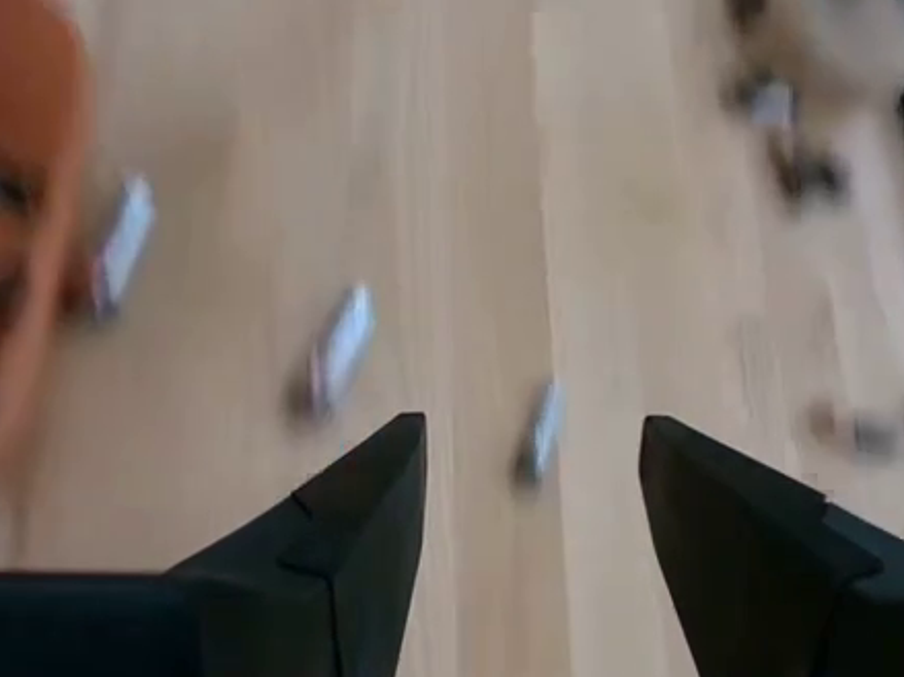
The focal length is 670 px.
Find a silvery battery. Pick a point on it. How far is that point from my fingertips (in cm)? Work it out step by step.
Where the fingertips would meet: at (542, 433), depth: about 10.9 cm
Silvery battery: at (336, 357), depth: about 24.7 cm
Forward = object depth - fingertip depth = 24.7 - 10.9 = 13.8 cm
Right of the fingertips: about -6.2 cm
Down from the fingertips: about -0.4 cm
Distance = sqrt(forward^2 + right^2 + down^2) = sqrt(13.8^2 + (-6.2)^2 + (-0.4)^2) = 15.1 cm
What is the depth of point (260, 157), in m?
0.266
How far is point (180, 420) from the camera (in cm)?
22.4
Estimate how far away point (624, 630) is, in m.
0.267
